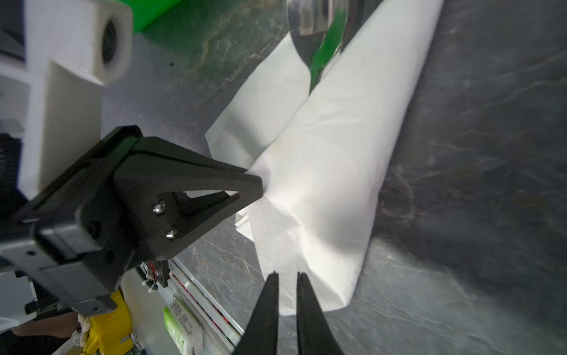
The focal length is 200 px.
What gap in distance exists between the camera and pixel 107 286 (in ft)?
0.340

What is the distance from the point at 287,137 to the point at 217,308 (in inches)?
9.78

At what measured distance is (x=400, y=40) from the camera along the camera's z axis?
82 mm

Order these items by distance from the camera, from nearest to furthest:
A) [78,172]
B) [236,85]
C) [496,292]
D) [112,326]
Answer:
[496,292], [78,172], [236,85], [112,326]

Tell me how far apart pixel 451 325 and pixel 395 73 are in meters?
0.118

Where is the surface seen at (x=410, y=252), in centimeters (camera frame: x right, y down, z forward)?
(6.5, 4.0, 10.4)

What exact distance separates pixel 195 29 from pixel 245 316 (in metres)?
0.272

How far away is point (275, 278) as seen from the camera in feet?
0.287

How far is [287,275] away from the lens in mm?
144

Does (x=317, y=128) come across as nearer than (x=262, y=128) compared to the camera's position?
Yes

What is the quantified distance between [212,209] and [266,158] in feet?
0.171

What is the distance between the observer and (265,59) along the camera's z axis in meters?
0.134

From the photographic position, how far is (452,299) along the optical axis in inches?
3.79

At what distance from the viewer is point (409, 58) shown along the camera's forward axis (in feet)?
0.272

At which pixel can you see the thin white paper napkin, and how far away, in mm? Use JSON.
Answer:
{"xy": [331, 172], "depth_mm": 113}

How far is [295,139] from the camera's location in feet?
0.410

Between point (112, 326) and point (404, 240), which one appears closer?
point (404, 240)

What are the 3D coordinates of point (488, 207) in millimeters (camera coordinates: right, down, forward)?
(83, 14, 82)
